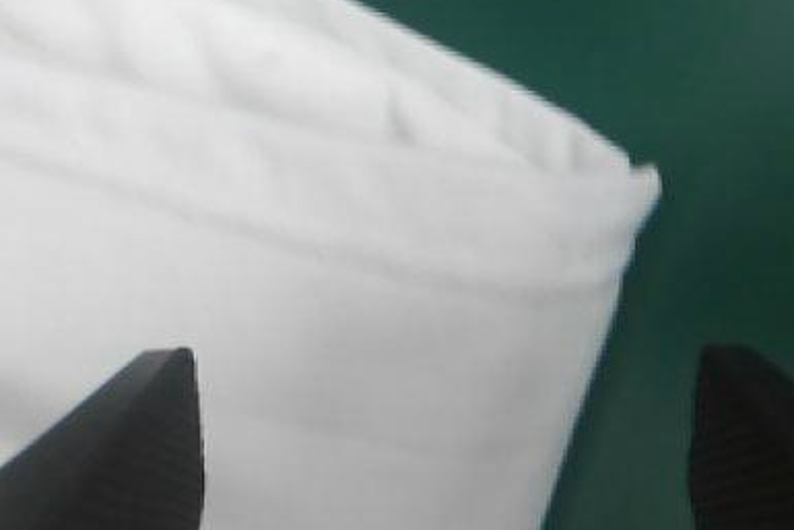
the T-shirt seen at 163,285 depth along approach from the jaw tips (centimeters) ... 10.6
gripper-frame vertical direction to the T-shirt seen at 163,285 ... down
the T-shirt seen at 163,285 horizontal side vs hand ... left
